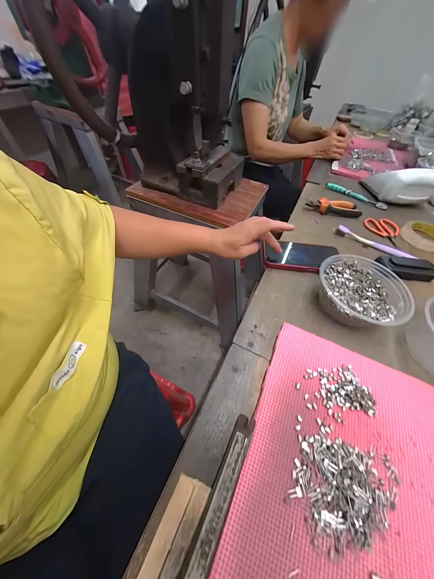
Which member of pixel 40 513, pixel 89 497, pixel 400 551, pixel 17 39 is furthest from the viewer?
pixel 17 39

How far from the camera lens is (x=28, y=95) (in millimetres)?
1120

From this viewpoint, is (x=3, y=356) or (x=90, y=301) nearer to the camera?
(x=3, y=356)

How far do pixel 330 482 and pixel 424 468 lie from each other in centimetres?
11.3

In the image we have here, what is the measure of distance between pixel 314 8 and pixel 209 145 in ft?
1.943

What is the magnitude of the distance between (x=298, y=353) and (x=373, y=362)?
0.355ft

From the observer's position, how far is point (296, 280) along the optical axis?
381 millimetres

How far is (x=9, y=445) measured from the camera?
0.144m

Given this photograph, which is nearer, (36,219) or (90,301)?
(36,219)

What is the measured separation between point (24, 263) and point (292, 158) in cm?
95.0

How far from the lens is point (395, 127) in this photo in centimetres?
106.0

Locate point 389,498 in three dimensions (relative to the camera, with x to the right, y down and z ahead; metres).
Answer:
(0.173, 0.211, 0.190)

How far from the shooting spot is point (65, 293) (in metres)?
0.177

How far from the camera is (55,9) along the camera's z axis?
82.4 centimetres

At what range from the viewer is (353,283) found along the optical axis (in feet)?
1.110

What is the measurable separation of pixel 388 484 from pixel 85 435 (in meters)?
0.367

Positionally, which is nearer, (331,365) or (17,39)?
(331,365)

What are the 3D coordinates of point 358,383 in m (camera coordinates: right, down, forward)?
(0.187, 0.125, 0.251)

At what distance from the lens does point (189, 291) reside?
51.09 inches

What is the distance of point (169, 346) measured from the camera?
3.304ft

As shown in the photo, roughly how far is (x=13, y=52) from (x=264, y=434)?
2.287 metres

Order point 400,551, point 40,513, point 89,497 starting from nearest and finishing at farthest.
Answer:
point 400,551, point 40,513, point 89,497

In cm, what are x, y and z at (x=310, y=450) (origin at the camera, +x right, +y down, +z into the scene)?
(10.4, 17.8, 20.9)
